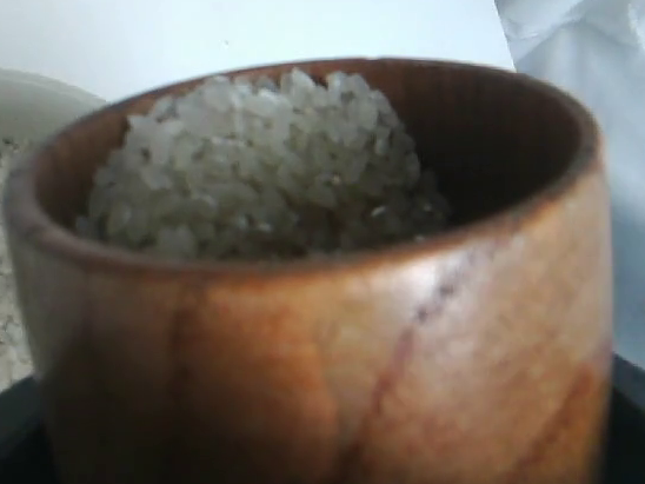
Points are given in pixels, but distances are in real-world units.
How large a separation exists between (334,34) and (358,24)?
0.026m

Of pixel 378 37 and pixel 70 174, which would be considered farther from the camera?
pixel 378 37

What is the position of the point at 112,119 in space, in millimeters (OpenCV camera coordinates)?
(-34, -20, 93)

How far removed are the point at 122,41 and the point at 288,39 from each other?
9.8 cm

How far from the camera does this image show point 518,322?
62mm

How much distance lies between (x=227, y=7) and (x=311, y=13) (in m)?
0.060

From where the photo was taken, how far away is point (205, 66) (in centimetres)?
27.9

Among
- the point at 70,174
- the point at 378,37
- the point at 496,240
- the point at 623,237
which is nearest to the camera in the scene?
the point at 496,240

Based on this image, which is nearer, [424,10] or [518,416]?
[518,416]

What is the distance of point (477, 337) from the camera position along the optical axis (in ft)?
0.199

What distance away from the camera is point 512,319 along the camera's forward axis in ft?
0.203

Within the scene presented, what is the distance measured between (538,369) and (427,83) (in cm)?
5.9

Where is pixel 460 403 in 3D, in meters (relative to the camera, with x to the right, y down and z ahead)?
(0.015, 0.017, 0.062)

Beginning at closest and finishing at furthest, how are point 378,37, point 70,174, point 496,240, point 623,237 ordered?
1. point 496,240
2. point 70,174
3. point 378,37
4. point 623,237

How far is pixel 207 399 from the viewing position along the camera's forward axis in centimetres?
5.9

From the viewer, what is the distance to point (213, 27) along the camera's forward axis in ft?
0.955

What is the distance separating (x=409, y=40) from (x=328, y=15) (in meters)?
0.070

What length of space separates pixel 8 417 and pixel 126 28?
22.2 cm

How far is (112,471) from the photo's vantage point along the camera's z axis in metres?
0.068

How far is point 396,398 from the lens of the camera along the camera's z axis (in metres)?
0.060

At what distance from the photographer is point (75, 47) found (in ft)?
0.792

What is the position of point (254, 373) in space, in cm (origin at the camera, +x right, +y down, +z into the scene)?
(-0.7, 1.3, 5.7)
